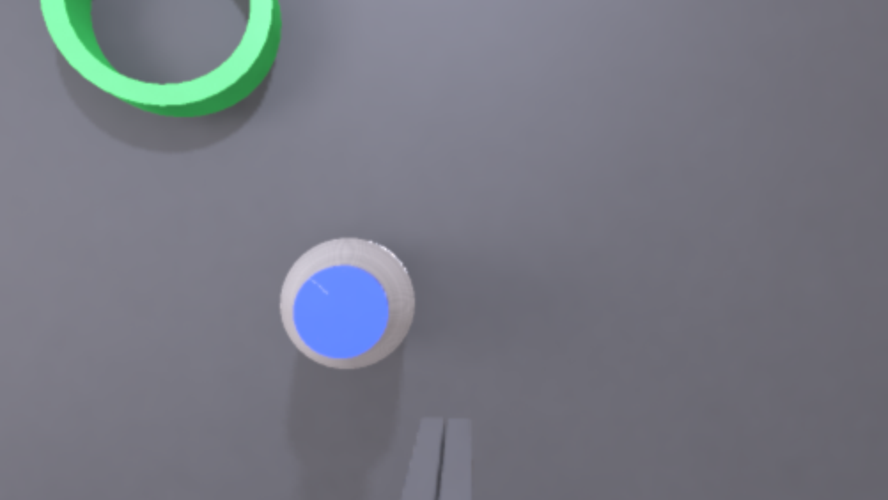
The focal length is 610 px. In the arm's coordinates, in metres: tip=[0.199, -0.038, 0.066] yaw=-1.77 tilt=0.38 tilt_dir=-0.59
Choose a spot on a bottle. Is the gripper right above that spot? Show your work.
Bottle: at (348, 304)
Going straight down, the gripper lands at: (421, 351)
Offset right in the image ≈ -0.029 m
Offset up in the image ≈ 0.033 m
Image right, in the arm's axes = (cos(yaw), sin(yaw)) = (cos(-1.77), sin(-1.77)) = (-0.198, -0.980)
Image up, in the arm's axes = (-sin(yaw), cos(yaw)) = (0.980, -0.198)
Move = offset right × image right + offset up × image up = -0.029 × (-0.198, -0.980) + 0.033 × (0.980, -0.198) = (0.038, 0.022) m
Goal = tip + move = (0.199, -0.038) + (0.038, 0.022) = (0.237, -0.016) m
Distance to move = √(0.038² + 0.022²) = 0.044 m
Lined up (within 0.02 m)? 0.044 ≥ 0.02, so no
